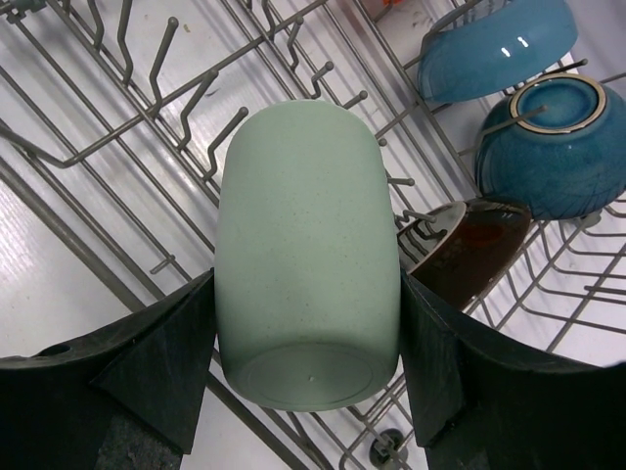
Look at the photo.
Q: Tell me how much farther the gripper must advance to line up with the dish rack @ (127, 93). (Unit: cm) Roughly is fine.
A: Estimated 15 cm.
Q: Is the dish rack further left than the gripper is? Write 1 for yes and 0 for no.
A: 1
Q: What is the Euclidean distance from the gripper fingertips to the pale green cup (cm)? Roughly is fine.
A: About 4 cm straight-line.
